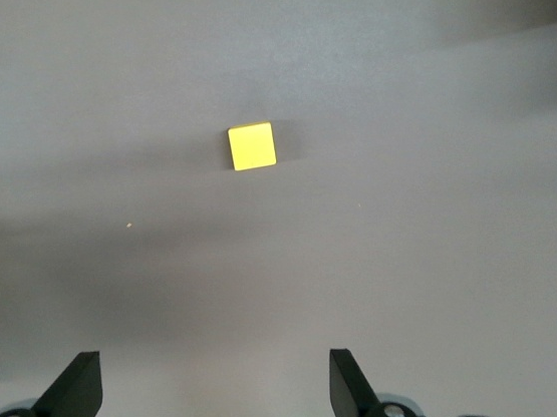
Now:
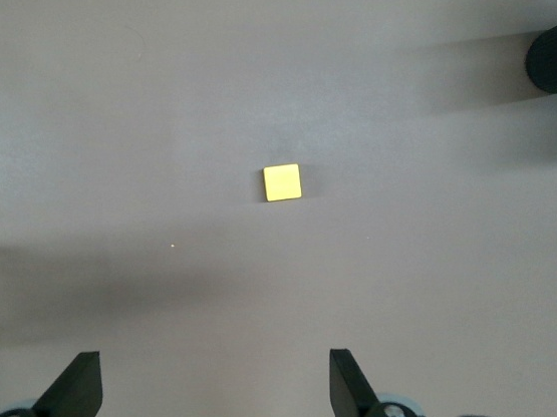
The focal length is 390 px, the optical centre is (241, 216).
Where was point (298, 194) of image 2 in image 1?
[272, 161]
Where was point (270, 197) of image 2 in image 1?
[238, 167]
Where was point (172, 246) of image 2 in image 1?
[129, 225]
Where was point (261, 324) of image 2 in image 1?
[239, 305]
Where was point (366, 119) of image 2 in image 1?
[357, 58]
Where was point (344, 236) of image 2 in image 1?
[331, 204]
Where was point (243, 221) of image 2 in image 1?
[210, 192]
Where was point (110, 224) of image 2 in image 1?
[53, 203]
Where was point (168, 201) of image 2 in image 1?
[118, 174]
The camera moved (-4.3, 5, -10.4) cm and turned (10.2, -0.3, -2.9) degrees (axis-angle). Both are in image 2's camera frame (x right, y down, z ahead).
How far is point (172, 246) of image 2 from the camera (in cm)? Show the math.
In image 1: (129, 225)
Lens distortion: small
Corrected for the turn = (129, 225) rotated by (-10.2, 0.3, 2.9) degrees = (127, 290)
Shift in x = 127 − 172 = -45 px
Pixels from centre = 127 − 241 = -114 px
Depth = (focal length × move right − pixels from centre × move ahead) ÷ shift = (390 × (-4.3) − (-114) × (-10.4)) ÷ (-45) = (-1677 − 1185.6) ÷ (-45) = -2862.6 ÷ (-45) = 63.6 cm
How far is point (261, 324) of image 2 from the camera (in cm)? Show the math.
In image 1: (239, 305)
Lens distortion: small
Corrected for the turn = (239, 305) rotated by (-10.2, 0.3, 2.9) degrees = (234, 382)
Shift in y = 382 − 324 = 58 px
Pixels from centre = 382 − 216 = 166 px
Depth = (focal length × move down − pixels from centre × move ahead) ÷ shift = (390 × 5 − 166 × (-10.4)) ÷ 58 = (1950 − (-1726.4)) ÷ 58 = 3676.4 ÷ 58 = 63.4 cm
